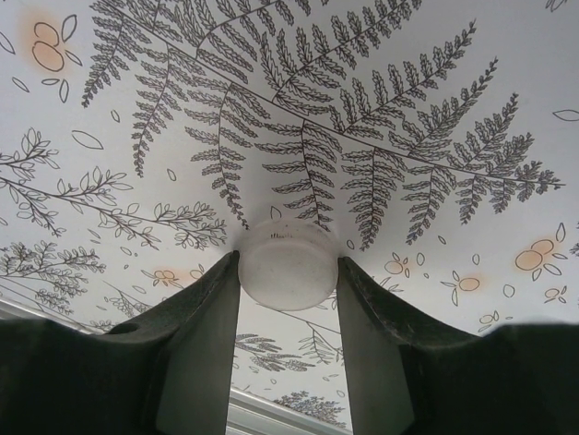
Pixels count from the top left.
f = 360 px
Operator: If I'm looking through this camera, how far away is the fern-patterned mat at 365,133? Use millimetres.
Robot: 115 millimetres or so.
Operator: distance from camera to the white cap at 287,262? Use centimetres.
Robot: It's 13.4 centimetres away.
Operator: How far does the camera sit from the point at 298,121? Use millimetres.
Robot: Roughly 114 millimetres.
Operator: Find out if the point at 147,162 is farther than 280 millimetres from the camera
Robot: No.
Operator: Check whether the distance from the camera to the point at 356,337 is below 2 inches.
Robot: No.
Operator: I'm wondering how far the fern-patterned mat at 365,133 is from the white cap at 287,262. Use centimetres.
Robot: Roughly 5.4 centimetres in a straight line.
